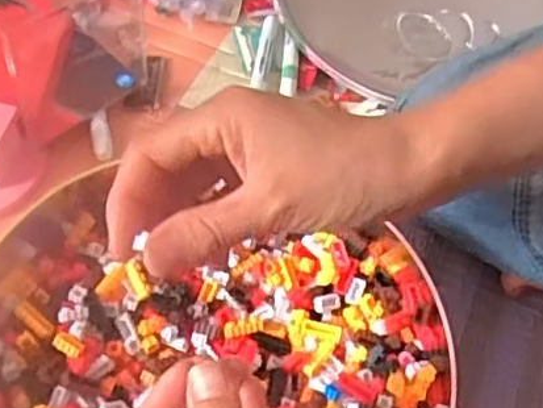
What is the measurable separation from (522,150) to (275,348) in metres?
0.191

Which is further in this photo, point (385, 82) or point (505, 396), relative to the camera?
point (385, 82)

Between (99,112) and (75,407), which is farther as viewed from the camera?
(99,112)

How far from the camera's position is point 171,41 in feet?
1.926

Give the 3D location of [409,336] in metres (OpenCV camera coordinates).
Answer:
(0.076, 0.072, 0.418)

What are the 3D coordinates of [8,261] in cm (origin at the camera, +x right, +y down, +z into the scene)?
(-14.2, 3.0, 41.7)

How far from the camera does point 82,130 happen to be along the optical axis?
0.509 metres

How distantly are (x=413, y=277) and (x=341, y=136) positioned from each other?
169mm

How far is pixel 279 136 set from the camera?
0.274m

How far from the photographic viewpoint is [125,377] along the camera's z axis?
40.4 cm

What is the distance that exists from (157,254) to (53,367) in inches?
5.87

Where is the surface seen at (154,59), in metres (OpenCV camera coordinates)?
(-0.089, -0.110, 0.569)

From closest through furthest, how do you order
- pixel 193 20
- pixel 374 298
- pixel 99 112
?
1. pixel 374 298
2. pixel 99 112
3. pixel 193 20

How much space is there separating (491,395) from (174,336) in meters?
0.184

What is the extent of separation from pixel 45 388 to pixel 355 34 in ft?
1.090

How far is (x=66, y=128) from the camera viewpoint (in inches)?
19.86

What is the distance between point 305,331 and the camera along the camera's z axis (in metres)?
0.422

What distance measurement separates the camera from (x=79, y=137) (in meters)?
0.508

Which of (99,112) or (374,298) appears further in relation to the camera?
(99,112)

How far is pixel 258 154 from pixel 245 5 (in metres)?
0.358

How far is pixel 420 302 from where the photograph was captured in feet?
1.365

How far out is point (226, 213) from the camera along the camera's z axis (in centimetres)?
27.4

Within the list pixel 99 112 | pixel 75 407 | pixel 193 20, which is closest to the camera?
pixel 75 407
